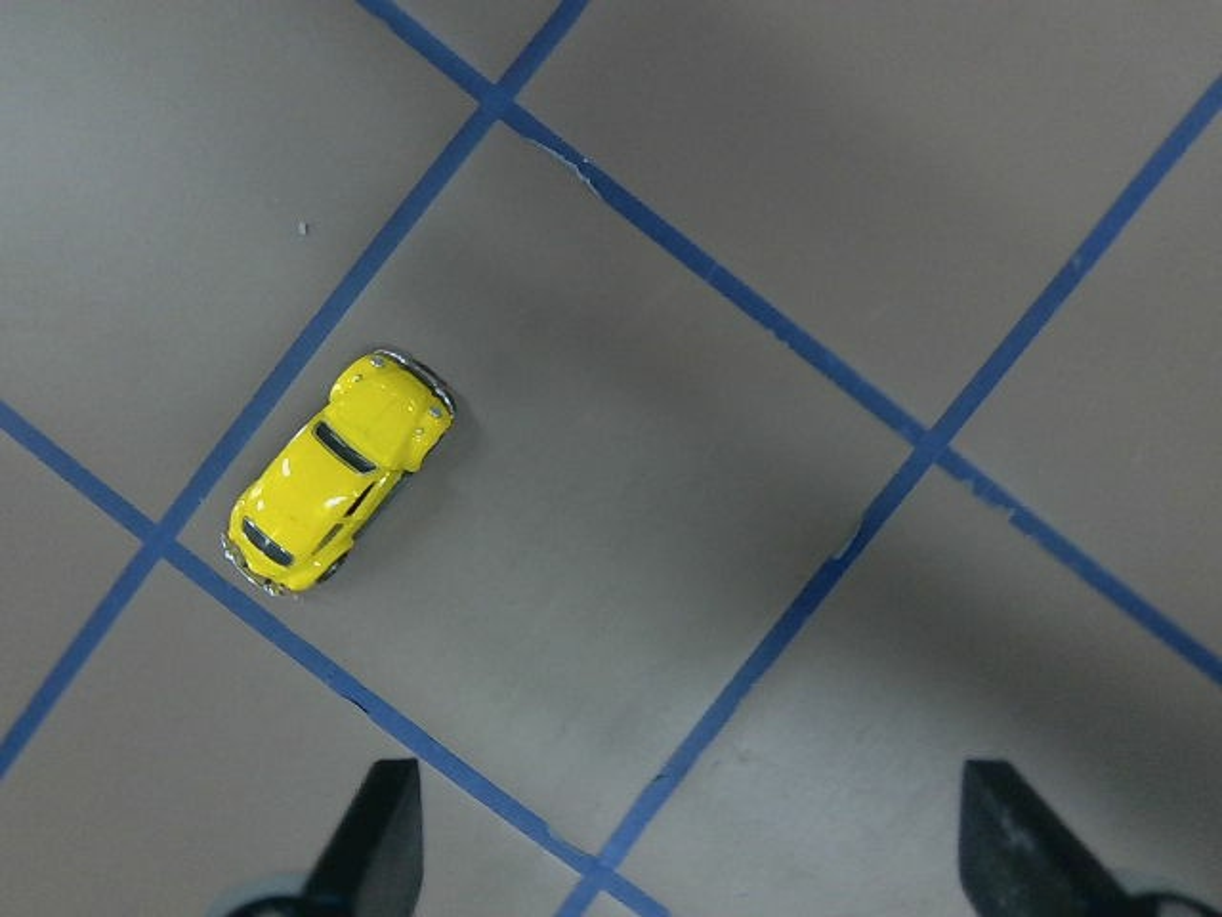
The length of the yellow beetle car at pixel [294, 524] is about 116 millimeters.
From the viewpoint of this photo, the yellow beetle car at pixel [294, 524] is 348 millimeters away.
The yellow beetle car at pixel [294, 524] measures 44 millimeters across.
